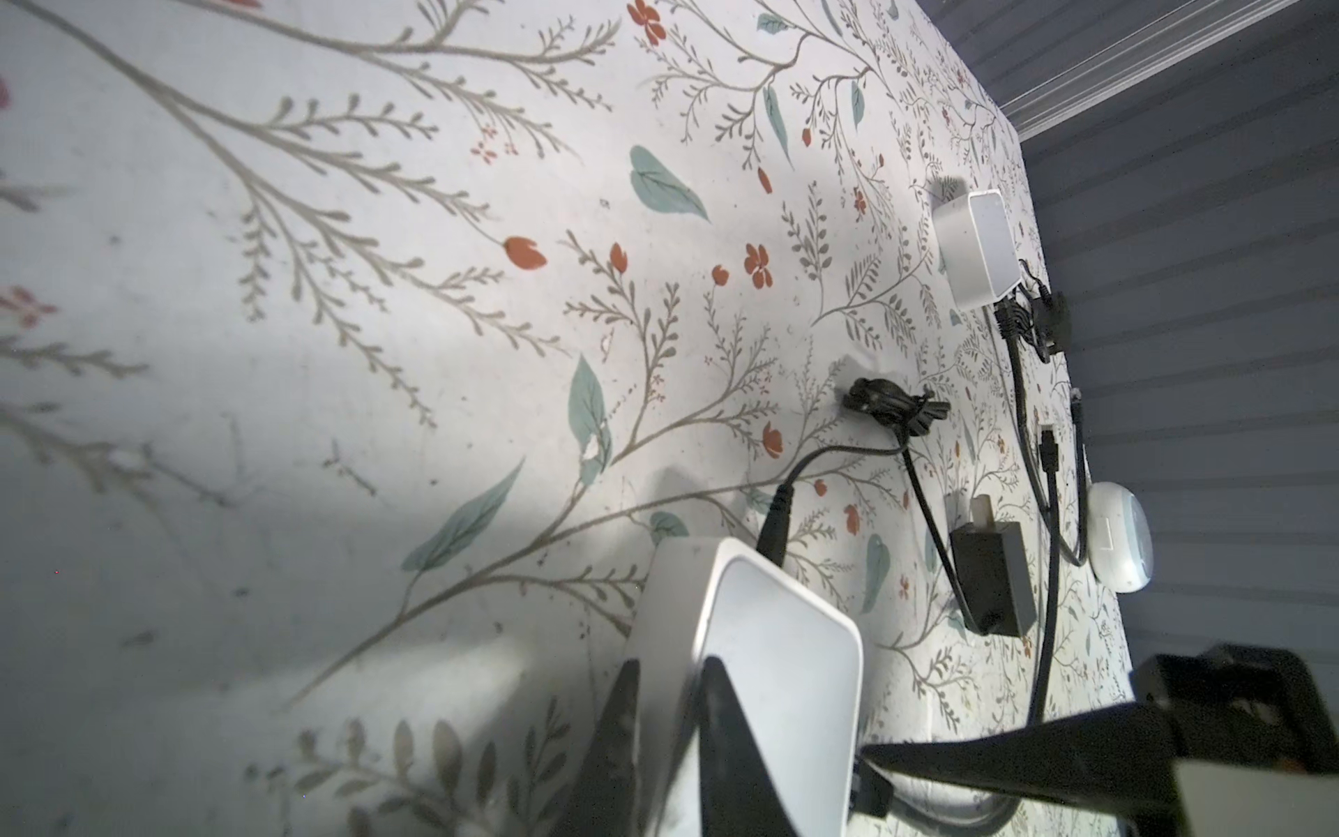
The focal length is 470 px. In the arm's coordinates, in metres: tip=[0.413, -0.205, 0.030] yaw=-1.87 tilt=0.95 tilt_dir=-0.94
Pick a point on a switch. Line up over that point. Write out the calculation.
Switch: at (781, 651)
Where the gripper would land: (665, 691)
Gap right in the picture ≈ 0.036 m
Gap up in the picture ≈ 0.003 m
Picture right, in the arm's axes = (cos(yaw), sin(yaw)) = (cos(-1.87), sin(-1.87)) = (-0.295, -0.956)
Picture up, in the arm's axes = (-sin(yaw), cos(yaw)) = (0.956, -0.295)
Move = gap right × picture right + gap up × picture up = 0.036 × (-0.295, -0.956) + 0.003 × (0.956, -0.295) = (-0.008, -0.035) m
Target = tip + move = (0.413, -0.205) + (-0.008, -0.035) = (0.405, -0.240) m
Distance to move = √((-0.008)² + (-0.035)²) = 0.036 m
Lined up to begin with (within 0.02 m)? 0.036 ≥ 0.02, so no
